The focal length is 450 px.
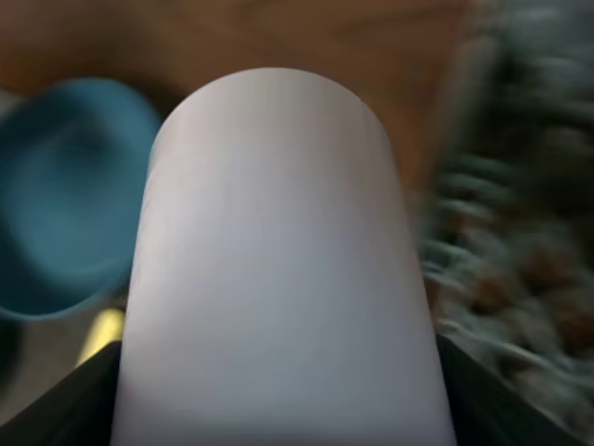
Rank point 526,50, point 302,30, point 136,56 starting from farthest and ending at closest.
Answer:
point 136,56
point 302,30
point 526,50

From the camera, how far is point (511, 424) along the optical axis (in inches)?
2.55

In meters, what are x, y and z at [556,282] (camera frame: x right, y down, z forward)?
(0.164, 0.037, 0.294)

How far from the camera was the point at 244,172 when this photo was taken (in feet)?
0.278

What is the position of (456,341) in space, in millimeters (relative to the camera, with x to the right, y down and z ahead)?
(100, 74, 288)

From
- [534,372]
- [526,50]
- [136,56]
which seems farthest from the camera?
[136,56]

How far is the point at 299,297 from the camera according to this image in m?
0.073

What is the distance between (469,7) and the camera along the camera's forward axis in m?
0.366

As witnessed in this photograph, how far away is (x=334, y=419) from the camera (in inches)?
2.52

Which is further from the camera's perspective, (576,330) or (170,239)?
(576,330)

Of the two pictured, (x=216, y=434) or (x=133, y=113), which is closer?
(x=216, y=434)

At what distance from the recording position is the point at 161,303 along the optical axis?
0.249 feet

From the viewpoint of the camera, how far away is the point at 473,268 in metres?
0.301

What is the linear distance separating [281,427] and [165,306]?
0.092 feet

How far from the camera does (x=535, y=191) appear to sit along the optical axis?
307 mm

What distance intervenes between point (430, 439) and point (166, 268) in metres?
0.051

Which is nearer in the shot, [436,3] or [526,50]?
[526,50]

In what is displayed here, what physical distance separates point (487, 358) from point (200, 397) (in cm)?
26.3

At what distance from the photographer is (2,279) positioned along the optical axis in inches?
14.23

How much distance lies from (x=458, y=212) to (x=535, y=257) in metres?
0.055

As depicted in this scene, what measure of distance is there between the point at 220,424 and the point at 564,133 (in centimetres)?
32.7

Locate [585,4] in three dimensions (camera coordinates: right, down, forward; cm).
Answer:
(17.4, -13.3, 27.7)

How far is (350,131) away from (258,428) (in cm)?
6.2
